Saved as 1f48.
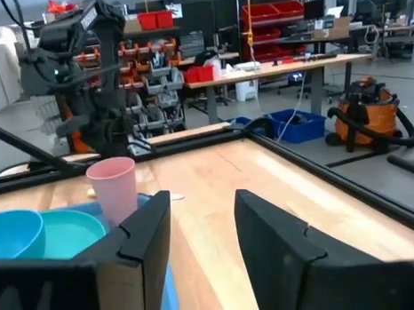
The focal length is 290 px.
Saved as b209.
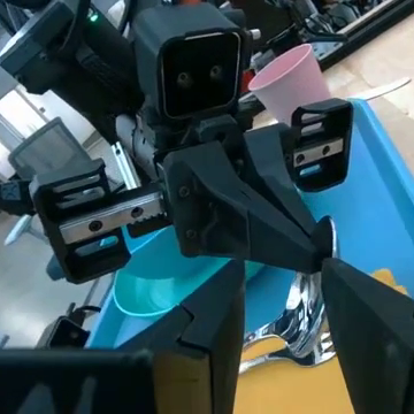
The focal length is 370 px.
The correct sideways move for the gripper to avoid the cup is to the left.
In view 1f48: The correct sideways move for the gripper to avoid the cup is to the right.
